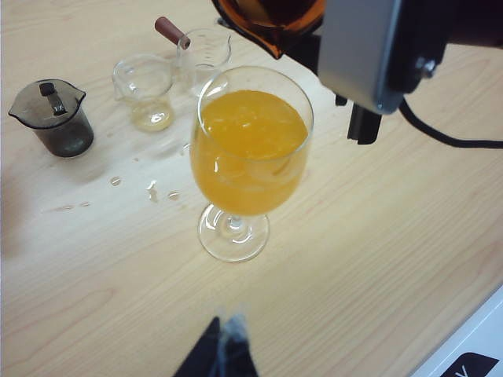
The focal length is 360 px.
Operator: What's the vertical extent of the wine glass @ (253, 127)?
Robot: 19.6 centimetres
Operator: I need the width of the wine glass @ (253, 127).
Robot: 6.7 centimetres
